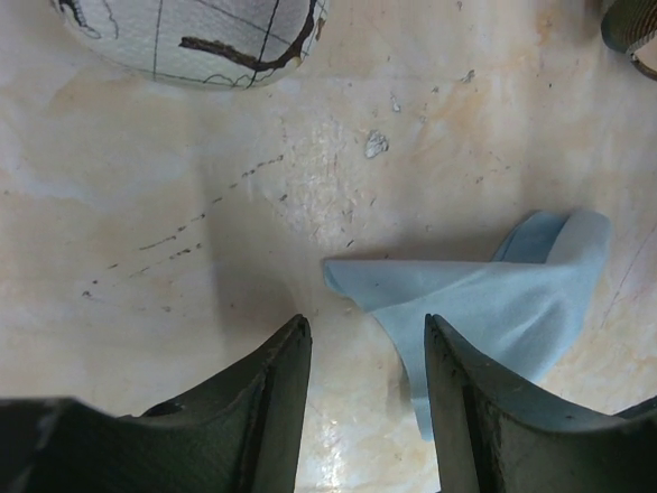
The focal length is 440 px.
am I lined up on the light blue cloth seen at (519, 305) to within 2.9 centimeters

no

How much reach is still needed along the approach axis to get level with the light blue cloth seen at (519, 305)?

The light blue cloth seen at (519, 305) is 0.9 inches ahead.

